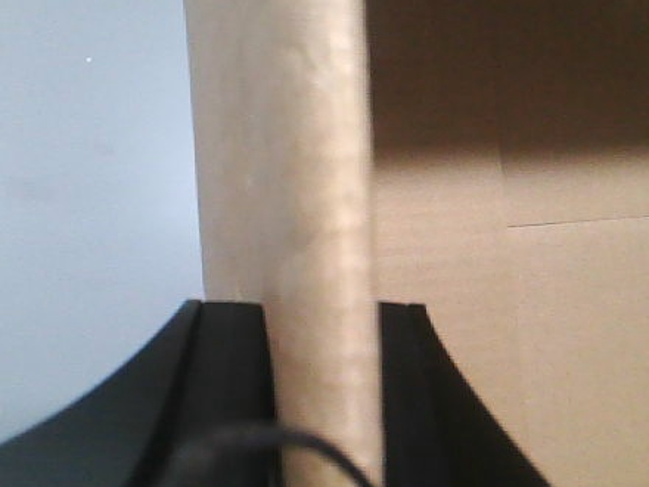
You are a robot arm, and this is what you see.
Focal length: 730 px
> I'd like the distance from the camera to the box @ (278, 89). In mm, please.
97mm.
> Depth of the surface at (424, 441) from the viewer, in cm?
8.2cm.
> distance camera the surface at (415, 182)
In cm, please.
33.0cm.
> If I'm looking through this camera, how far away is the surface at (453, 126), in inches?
13.2in.
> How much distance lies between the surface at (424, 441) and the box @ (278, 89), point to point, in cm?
4.8cm.
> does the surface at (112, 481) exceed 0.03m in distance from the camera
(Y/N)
Y.
